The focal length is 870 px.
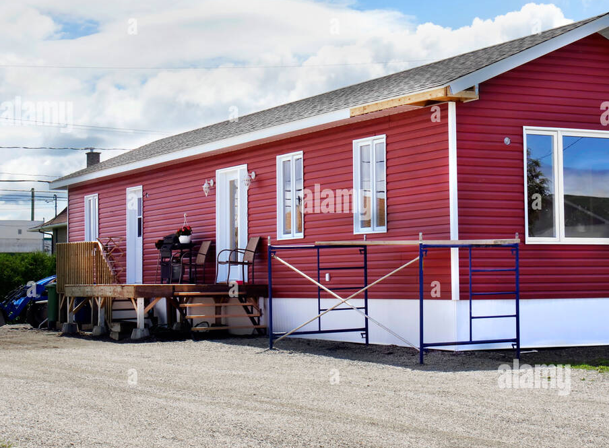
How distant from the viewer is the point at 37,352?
13.9 m

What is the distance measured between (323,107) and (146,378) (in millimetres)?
6824

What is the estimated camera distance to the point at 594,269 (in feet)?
42.7

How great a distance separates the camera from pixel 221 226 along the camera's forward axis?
17.9 m

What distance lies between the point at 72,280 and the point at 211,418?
40.1 feet

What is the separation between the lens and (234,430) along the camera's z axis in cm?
685

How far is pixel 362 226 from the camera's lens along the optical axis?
14.1 meters

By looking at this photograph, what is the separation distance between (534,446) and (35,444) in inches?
142

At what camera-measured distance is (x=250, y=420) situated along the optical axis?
287 inches

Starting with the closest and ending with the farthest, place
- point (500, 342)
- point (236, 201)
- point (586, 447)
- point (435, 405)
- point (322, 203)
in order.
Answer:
1. point (586, 447)
2. point (435, 405)
3. point (500, 342)
4. point (322, 203)
5. point (236, 201)

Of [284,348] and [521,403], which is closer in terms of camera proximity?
[521,403]

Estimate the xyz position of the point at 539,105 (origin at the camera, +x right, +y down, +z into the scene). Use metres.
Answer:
(3.49, -1.76, 12.88)

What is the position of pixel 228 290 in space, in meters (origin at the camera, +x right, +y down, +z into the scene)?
(-1.38, 1.21, 15.94)

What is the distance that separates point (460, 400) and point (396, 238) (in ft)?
17.1

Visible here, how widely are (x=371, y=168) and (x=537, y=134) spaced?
2.65 m

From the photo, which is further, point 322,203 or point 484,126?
point 322,203

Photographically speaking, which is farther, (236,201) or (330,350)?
(236,201)

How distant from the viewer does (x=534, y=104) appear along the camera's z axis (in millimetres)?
12838

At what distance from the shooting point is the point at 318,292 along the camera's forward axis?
47.6ft

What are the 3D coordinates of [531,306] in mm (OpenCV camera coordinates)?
(3290, 1189, 12535)

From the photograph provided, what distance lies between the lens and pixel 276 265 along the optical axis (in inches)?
638

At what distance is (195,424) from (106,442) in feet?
2.93

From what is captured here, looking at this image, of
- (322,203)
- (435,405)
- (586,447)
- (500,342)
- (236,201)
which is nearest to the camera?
(586,447)
